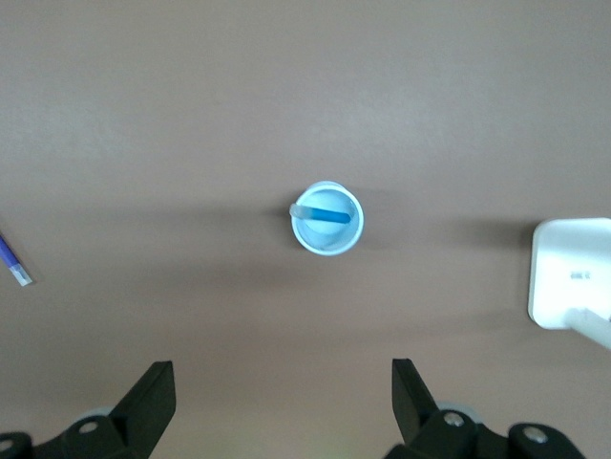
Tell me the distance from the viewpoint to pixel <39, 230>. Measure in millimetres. 588 millimetres
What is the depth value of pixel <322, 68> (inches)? 20.6 inches
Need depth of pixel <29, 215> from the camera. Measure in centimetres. 58.4 centimetres
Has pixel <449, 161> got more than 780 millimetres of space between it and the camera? no
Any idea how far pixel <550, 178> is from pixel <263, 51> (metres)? 0.456 metres
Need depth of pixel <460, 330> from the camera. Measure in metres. 0.586 metres
